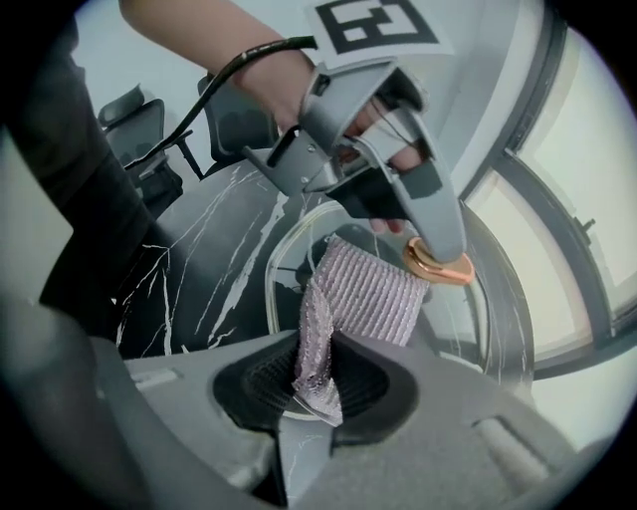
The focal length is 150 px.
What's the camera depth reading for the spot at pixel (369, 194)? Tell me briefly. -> The distance from the camera to the spot at pixel (369, 194) is 12.0 centimeters.
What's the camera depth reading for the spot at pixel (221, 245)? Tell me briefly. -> The distance from the camera to the spot at pixel (221, 245) is 17.1 centimeters.
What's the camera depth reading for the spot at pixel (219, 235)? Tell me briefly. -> The distance from the camera to the spot at pixel (219, 235) is 17.9 centimeters.
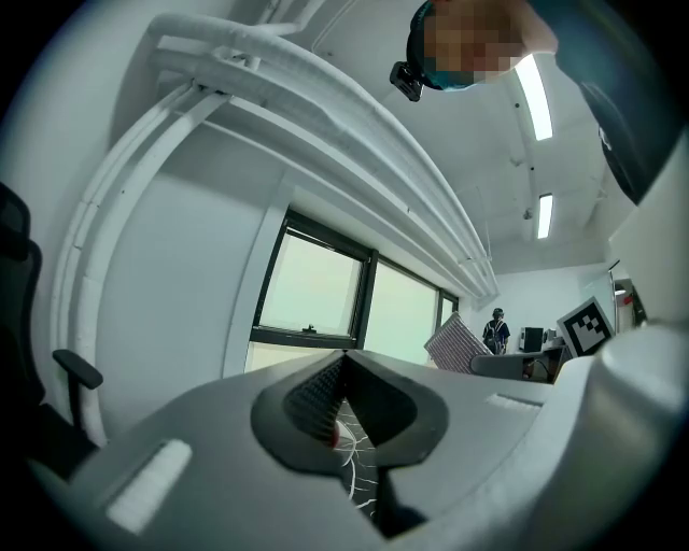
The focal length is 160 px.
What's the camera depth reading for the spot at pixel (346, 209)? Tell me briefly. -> The distance from the camera to the spot at pixel (346, 209) is 106.9 centimeters.
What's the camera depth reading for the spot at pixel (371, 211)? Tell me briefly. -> The distance from the camera to the spot at pixel (371, 211) is 122.5 centimeters.
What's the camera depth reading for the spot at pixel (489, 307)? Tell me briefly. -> The distance from the camera to the spot at pixel (489, 307) is 303.1 centimeters.
